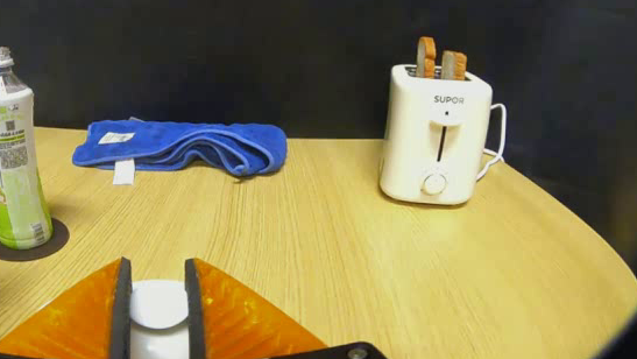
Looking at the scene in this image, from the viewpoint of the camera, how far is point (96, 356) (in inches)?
3.20

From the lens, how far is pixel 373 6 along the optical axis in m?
0.53

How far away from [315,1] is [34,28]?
54.5 centimetres

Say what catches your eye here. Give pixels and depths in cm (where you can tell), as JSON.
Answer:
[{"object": "cream toaster", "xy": [434, 150], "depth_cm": 41.7}, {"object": "coaster", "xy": [21, 255], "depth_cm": 27.1}, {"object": "folded blue towel", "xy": [179, 145], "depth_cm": 52.4}, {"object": "lid", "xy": [158, 309]}, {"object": "wooden table", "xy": [360, 280], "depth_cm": 32.4}, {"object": "bottle", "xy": [9, 150], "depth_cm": 23.0}]

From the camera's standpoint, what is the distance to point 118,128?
0.61 metres

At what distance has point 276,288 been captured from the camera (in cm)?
30.7

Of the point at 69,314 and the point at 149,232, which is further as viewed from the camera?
the point at 149,232

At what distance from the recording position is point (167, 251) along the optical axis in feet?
1.10

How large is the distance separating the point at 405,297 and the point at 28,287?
1.033ft

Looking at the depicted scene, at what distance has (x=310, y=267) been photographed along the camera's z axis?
1.115 ft

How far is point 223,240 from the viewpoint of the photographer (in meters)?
0.37

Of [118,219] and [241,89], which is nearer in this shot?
[118,219]

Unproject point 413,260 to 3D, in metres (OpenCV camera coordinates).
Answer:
(0.099, 0.089, 0.351)

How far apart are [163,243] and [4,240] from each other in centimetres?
16.4

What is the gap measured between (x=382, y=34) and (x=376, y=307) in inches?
17.89

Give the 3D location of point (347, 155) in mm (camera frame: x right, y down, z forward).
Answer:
(48, -42, 615)

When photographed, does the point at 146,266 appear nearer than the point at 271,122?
Yes

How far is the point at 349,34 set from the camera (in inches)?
22.01
